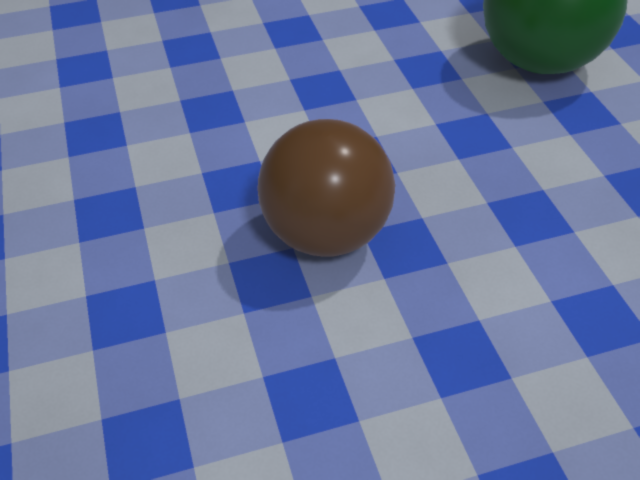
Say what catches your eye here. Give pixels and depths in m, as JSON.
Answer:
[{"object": "ball", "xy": [326, 187], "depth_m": 0.207}]

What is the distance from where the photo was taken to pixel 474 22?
32.3cm

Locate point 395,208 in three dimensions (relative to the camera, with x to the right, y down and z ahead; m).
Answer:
(0.024, -0.010, 0.249)

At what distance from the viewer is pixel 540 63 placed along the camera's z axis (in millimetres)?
278

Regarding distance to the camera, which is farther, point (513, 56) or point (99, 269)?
point (513, 56)

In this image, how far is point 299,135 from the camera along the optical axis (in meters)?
0.214

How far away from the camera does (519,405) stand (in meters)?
0.199

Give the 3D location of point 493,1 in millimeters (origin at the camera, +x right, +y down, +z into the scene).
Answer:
(61, -84, 276)

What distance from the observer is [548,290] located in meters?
0.225

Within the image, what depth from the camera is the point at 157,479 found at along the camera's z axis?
18.7 centimetres

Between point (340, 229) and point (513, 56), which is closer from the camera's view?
point (340, 229)

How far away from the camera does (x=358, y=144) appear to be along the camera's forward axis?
21.2 cm

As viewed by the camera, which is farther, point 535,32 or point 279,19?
point 279,19

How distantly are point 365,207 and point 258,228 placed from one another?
0.151ft

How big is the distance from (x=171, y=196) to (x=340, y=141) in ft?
0.231

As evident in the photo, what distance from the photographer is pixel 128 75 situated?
30.1 centimetres

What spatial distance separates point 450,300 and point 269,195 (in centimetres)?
6.0
